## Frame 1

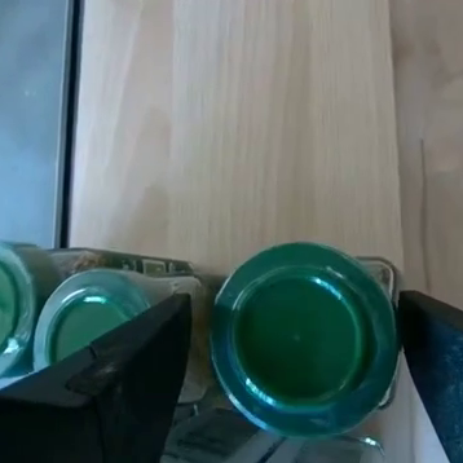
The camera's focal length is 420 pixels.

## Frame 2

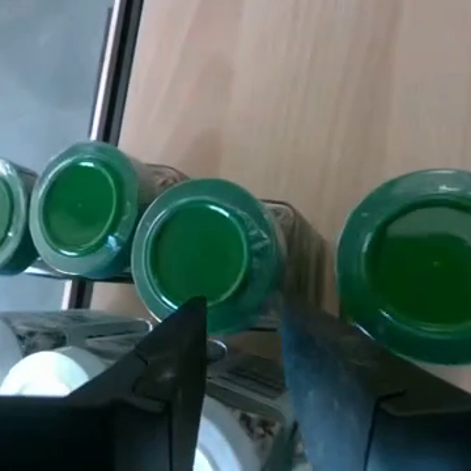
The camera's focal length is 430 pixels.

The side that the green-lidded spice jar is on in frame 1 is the right.
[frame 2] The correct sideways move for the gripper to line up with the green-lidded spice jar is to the left.
